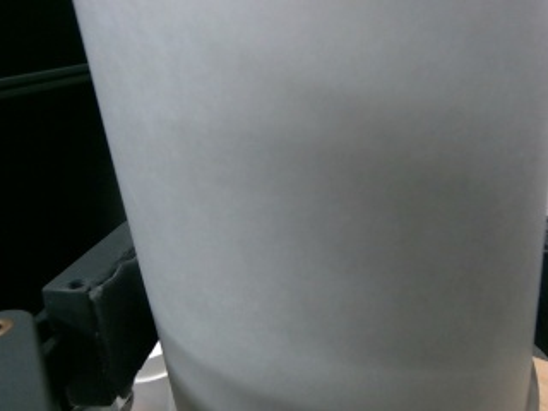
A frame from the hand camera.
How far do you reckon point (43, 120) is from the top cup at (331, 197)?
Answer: approx. 99.7 centimeters
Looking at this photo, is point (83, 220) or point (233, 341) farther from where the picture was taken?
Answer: point (83, 220)
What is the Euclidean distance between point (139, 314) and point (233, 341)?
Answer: approx. 2.9 centimeters
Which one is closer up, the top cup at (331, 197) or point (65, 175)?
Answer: the top cup at (331, 197)
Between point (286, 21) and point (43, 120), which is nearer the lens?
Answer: point (286, 21)
